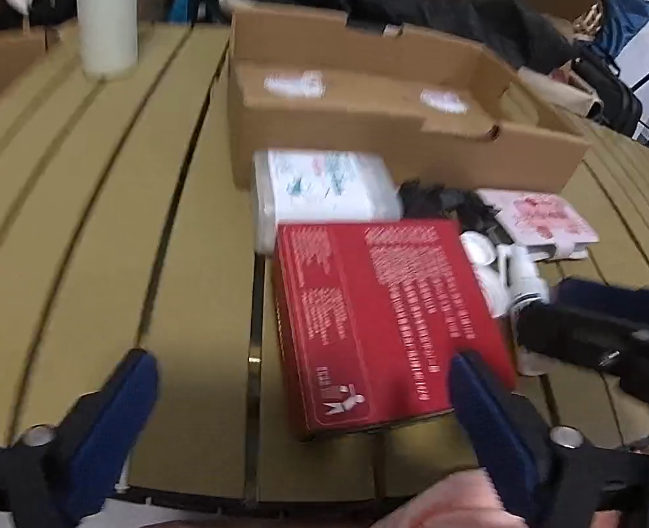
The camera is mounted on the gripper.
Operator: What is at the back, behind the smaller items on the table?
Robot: A brown cardboard box
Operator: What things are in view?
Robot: A red box with white print, a cardboard box, a clear and white pack, a pink-printed pack, a small white bottle and some black material are on a table.
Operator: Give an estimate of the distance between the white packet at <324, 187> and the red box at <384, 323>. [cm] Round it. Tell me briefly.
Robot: Approximately 9 centimeters.
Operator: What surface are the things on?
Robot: They are on a tan slatted table.
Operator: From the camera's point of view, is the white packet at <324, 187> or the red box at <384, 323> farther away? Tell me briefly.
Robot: It's the white packet.
